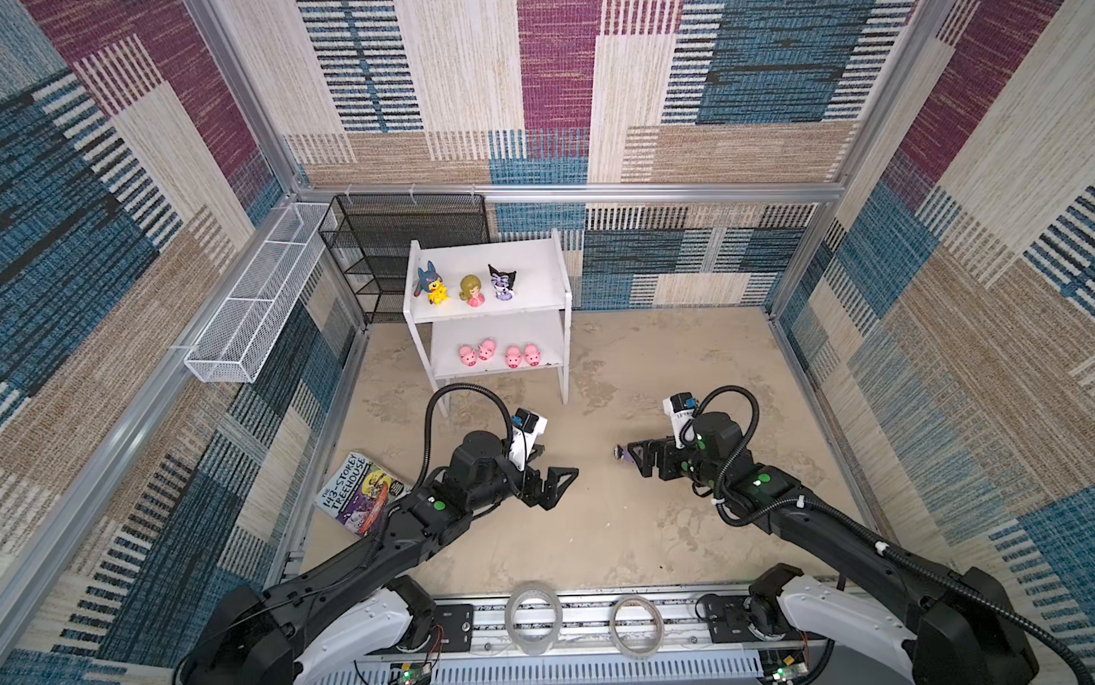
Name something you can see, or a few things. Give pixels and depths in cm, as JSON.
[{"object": "olive green figure toy", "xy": [470, 284], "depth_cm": 75.2}, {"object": "yellow blue pokemon toy", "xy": [430, 282], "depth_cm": 75.0}, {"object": "black purple bat toy", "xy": [502, 282], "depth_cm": 74.6}, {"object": "black wire mesh rack", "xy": [372, 236], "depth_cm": 106.4}, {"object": "white wire mesh basket", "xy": [234, 345], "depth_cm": 71.7}]
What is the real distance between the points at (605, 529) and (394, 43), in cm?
96.8
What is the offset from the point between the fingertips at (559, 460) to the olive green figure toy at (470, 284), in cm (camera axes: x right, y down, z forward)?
-15.5, -31.2, -2.7
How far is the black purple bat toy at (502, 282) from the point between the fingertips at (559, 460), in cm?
33.1
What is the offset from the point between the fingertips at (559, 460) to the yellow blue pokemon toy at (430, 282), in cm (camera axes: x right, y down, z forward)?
-22.4, -31.5, -2.9
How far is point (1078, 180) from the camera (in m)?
0.54
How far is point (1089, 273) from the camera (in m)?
0.53
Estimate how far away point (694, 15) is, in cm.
72.4
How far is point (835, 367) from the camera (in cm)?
102.3
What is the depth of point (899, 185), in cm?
81.8
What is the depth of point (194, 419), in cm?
69.1
